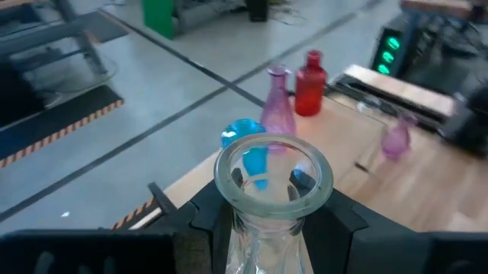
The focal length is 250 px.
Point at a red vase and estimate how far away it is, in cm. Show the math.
Location: (310, 74)
Opposite edges: (309, 116), (312, 50)
Size in pixels = √((312 − 309)² + (116 − 50)²) = 66 px
Actual size ≈ 13.0 cm
Distance from the camera = focal length × actual size ÷ size in pixels = 250 × 13.0 ÷ 66 = 49.2 cm
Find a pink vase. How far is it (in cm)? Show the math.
Location: (395, 141)
Opposite edges: (386, 156), (416, 117)
Size in pixels = √((416 − 386)² + (156 − 117)²) = 49 px
Actual size ≈ 11.7 cm
Distance from the camera = focal length × actual size ÷ size in pixels = 250 × 11.7 ÷ 49 = 59.7 cm
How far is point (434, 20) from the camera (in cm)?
215.9
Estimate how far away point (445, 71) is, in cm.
214.0
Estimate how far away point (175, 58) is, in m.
2.870
